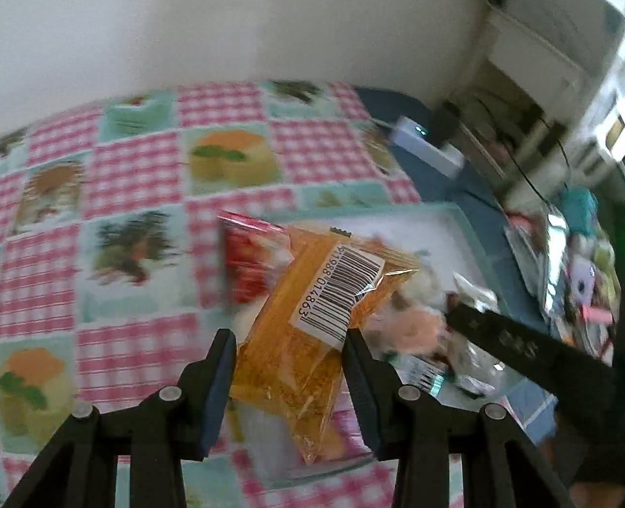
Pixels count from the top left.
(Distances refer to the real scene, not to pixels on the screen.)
point column 226, row 293 → point column 361, row 372 length	20 cm
point column 225, row 260 → point column 434, row 59 length	58 cm
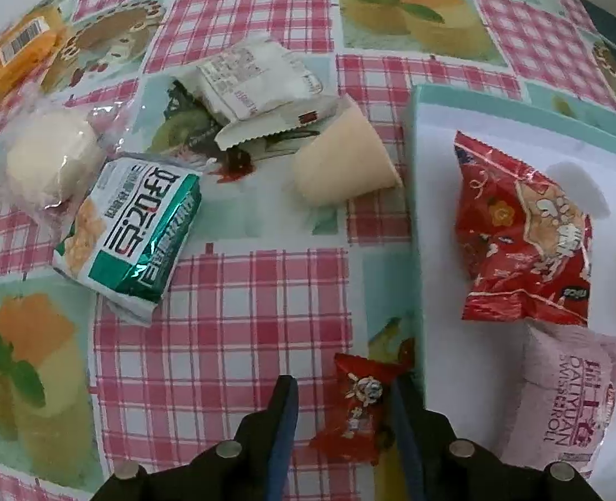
point column 67, row 304 → point column 343, row 128 length	16 cm
point column 179, row 199 → point column 196, row 28 length	16 cm
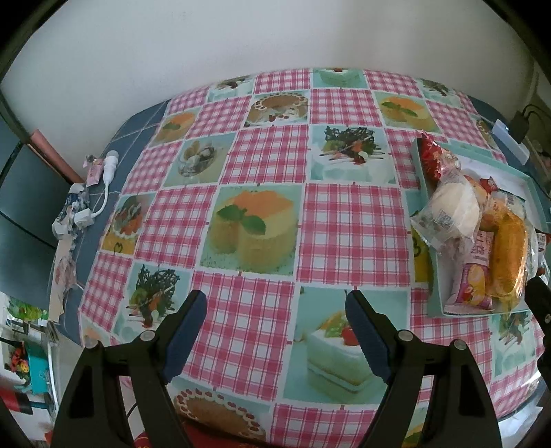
point column 184, row 236 → point column 364, row 211 length	23 cm
point column 226, row 355 → point column 343, row 343 length	12 cm
